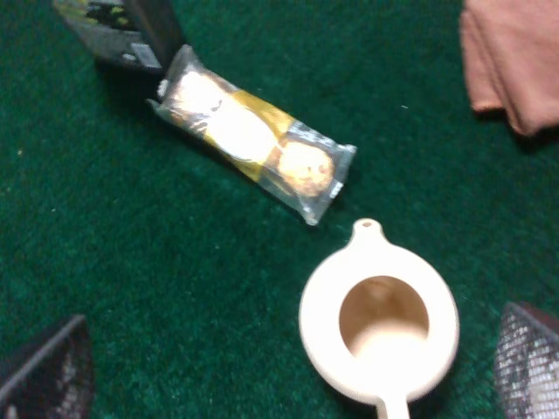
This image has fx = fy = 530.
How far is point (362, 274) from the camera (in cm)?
28.5
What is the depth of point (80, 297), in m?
0.35
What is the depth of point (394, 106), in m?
0.36
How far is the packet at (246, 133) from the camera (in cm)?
34.2
